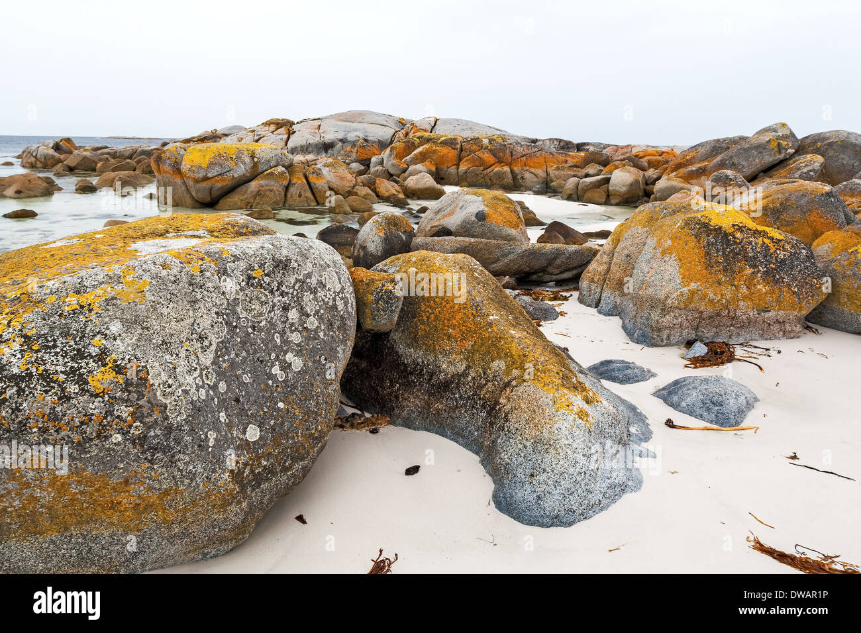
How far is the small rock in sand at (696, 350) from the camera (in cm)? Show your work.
Endpoints: (701, 342), (686, 359)
Real span ≈ 22.2 cm
Apparent span = √((701 - 686)² + (359 - 342)²) = 23 px
Focal length ≈ 510 px
Depth = focal length × real span / apparent span = 510 × 22.2 / 23 = 492.3 cm
